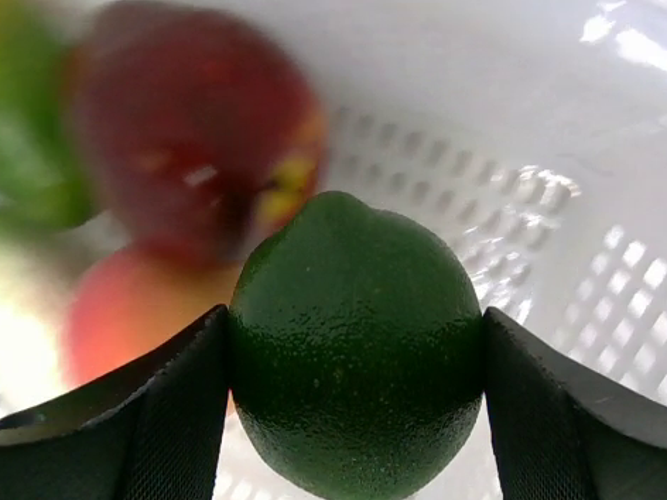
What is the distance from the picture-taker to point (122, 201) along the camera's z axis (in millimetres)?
173

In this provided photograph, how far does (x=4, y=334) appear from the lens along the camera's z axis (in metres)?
0.23

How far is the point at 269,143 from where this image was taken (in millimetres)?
163

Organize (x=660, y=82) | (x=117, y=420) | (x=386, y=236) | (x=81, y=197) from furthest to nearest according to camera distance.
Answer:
(x=81, y=197) → (x=660, y=82) → (x=386, y=236) → (x=117, y=420)

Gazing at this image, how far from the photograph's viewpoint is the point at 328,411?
0.12 metres

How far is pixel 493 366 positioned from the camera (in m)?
0.12

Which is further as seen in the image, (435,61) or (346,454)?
(435,61)

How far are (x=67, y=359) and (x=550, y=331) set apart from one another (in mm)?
183

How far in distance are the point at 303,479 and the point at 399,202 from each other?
0.384 ft

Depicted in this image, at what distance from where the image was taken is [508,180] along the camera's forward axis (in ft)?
0.66

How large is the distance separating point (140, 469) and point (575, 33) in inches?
7.02

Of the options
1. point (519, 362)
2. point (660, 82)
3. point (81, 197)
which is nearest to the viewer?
point (519, 362)

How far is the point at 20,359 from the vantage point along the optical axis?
23.1 centimetres

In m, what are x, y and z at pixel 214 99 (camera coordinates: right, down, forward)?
(-0.033, -0.042, 0.160)

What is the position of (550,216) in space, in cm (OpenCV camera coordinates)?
(8.0, -1.2, 20.1)

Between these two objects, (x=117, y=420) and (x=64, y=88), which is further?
(x=64, y=88)

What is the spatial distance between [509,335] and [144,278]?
122 mm

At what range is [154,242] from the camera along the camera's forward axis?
0.18 metres

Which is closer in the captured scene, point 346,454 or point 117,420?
point 117,420

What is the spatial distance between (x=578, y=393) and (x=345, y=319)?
5.1 cm

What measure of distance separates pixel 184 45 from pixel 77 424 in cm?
12.3

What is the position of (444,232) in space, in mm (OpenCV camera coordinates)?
(43, -7, 213)

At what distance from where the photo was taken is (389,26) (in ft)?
0.63
